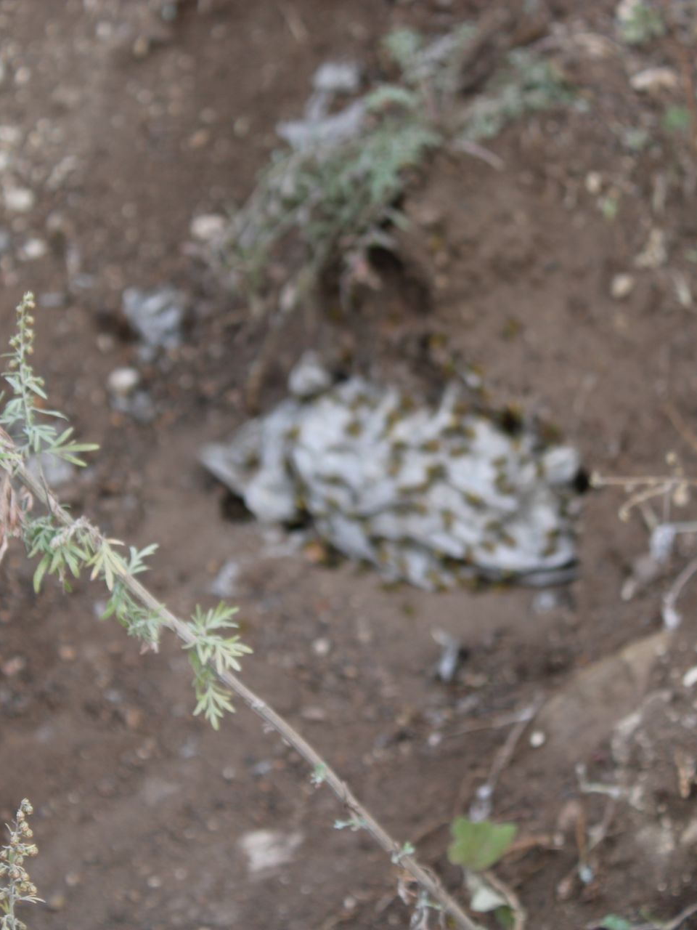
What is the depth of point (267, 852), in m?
2.443
